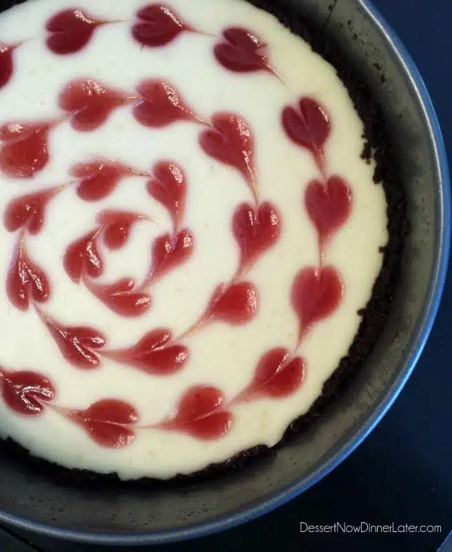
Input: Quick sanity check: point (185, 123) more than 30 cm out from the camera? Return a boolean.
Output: true
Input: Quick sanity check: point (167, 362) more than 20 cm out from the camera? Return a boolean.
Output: true
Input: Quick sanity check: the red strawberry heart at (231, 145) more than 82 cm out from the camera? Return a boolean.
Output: false
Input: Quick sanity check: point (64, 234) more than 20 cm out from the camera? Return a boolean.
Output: true
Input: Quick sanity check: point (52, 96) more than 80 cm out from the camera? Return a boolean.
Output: false
